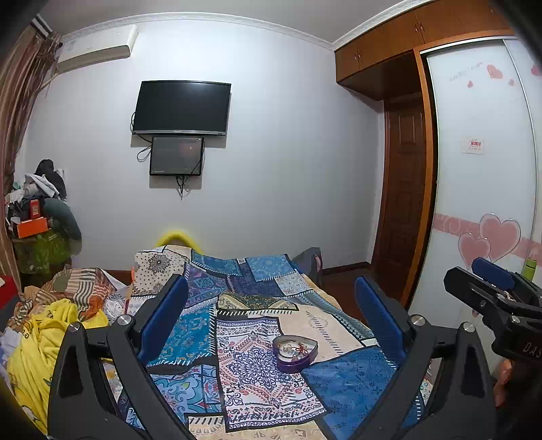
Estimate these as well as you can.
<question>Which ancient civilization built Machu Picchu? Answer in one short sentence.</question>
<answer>The Inca built Machu Picchu.</answer>
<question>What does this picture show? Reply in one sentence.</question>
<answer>It shows a bedroom seen past black and blue gripper fingers, with a patchwork-patterned bedspread, a small dark purple container on the bed, and screens mounted on a pale wall.</answer>
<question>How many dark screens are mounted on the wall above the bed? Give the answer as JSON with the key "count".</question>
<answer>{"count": 2}</answer>
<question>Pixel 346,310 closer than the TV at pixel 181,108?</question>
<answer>No.</answer>
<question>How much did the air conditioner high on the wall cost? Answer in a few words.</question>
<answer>Can't tell from the photo.</answer>
